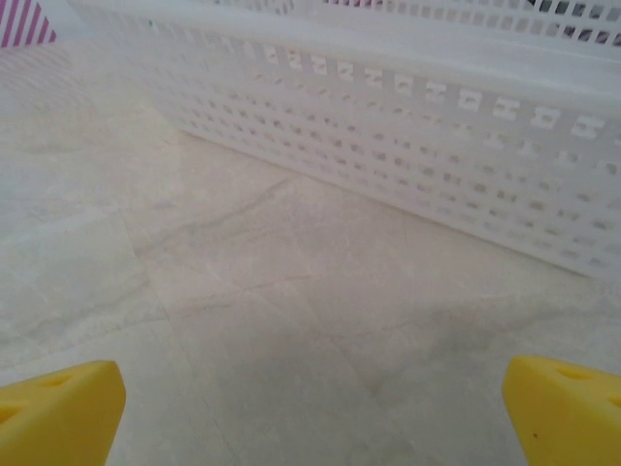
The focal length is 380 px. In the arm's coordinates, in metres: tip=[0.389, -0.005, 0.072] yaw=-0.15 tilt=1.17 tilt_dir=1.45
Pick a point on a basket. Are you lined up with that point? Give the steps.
Basket: at (388, 146)
Going straight down, the gripper lands at: (322, 439)
Offset right in the image ≈ 0.031 m
Offset up in the image ≈ 0.094 m
Image right, in the arm's axes = (cos(yaw), sin(yaw)) = (cos(-0.15), sin(-0.15)) = (0.989, -0.149)
Image up, in the arm's axes = (-sin(yaw), cos(yaw)) = (0.149, 0.989)
Move = offset right × image right + offset up × image up = 0.031 × (0.989, -0.149) + 0.094 × (0.149, 0.989) = (0.045, 0.088) m
New position = tip + move = (0.389, -0.005) + (0.045, 0.088) = (0.434, 0.083) m
Distance to move = √(0.045² + 0.088²) = 0.099 m
Lined up (within 0.02 m)? 0.099 ≥ 0.02, so no
